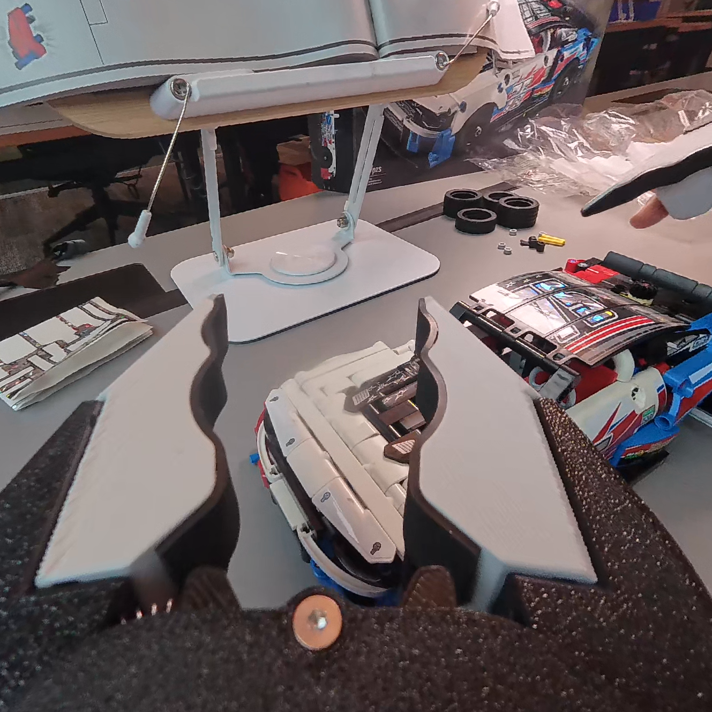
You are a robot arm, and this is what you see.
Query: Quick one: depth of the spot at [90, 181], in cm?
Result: ~193 centimeters
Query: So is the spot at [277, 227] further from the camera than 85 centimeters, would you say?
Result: No
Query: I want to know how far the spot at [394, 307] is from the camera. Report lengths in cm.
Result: ~36 centimeters
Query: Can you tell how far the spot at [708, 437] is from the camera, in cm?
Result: ~25 centimeters
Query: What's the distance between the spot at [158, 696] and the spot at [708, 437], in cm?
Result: ~29 centimeters
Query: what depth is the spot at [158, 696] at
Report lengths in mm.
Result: ~45 millimeters
